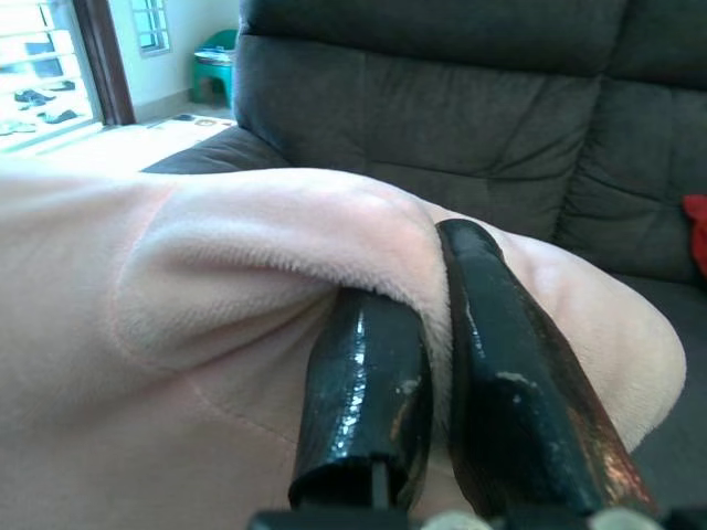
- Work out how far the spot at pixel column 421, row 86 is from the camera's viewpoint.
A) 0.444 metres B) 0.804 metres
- B
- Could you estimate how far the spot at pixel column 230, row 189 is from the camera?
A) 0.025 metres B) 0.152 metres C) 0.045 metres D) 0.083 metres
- D
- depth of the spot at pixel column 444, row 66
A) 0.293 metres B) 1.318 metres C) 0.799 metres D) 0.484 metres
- C
